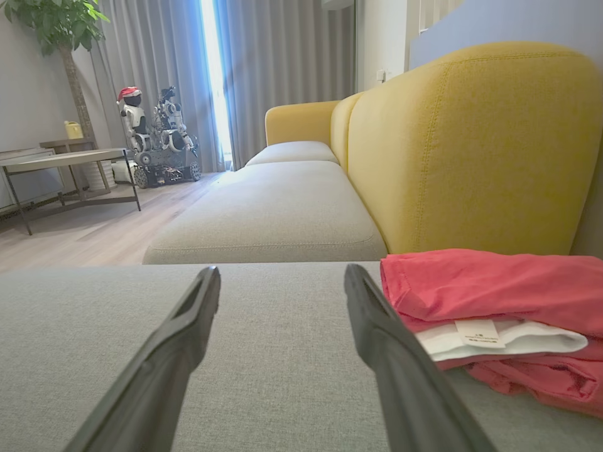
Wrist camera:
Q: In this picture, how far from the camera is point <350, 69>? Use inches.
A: 138.4 inches
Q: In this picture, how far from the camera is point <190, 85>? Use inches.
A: 141.4 inches
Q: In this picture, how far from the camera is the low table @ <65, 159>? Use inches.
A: 74.4 inches
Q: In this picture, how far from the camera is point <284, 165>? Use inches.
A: 60.2 inches
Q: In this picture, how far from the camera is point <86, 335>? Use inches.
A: 12.1 inches
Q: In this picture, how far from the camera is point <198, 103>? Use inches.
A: 143.9 inches
